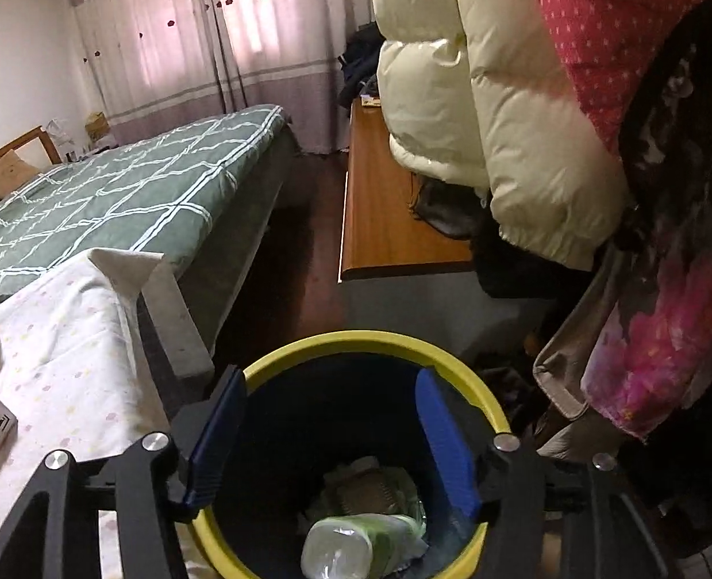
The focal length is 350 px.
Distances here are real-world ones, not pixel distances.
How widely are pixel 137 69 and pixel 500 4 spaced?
11.153 ft

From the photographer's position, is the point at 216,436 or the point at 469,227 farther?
the point at 469,227

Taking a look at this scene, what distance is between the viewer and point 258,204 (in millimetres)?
1423

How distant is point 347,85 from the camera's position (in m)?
2.040

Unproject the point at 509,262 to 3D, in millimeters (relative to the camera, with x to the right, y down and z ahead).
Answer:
(172, -30, 369)

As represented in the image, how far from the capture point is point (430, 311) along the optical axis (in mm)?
646

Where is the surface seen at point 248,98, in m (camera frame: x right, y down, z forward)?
(-0.856, -1.573, 2.498)

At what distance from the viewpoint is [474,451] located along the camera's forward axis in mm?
74

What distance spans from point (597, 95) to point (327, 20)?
9.281 feet

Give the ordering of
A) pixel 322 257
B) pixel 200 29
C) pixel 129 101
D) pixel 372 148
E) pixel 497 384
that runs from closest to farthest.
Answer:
1. pixel 497 384
2. pixel 372 148
3. pixel 322 257
4. pixel 200 29
5. pixel 129 101

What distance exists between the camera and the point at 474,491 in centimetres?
6.4

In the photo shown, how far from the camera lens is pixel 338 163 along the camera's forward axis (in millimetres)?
2651

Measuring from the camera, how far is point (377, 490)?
382 millimetres

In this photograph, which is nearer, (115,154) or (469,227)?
(469,227)

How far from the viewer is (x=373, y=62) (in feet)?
6.143

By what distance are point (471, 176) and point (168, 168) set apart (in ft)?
4.426

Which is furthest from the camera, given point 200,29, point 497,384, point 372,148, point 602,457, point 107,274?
point 200,29

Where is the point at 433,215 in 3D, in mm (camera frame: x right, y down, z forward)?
(148, -138, 650)

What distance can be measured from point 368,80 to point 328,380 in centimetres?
205.5

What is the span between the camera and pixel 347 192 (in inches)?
33.45

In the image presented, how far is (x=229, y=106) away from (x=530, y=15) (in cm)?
297.3

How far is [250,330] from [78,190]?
1252 mm
